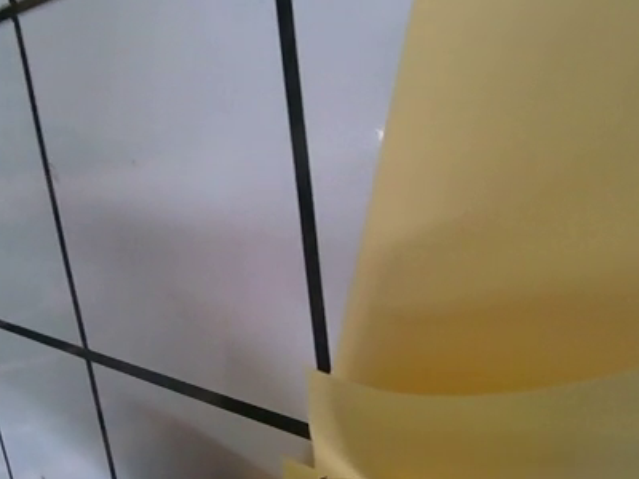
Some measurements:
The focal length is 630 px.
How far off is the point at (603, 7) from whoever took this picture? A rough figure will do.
~78 millimetres

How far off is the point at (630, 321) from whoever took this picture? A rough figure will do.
~83 millimetres

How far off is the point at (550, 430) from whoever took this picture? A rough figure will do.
~92 millimetres

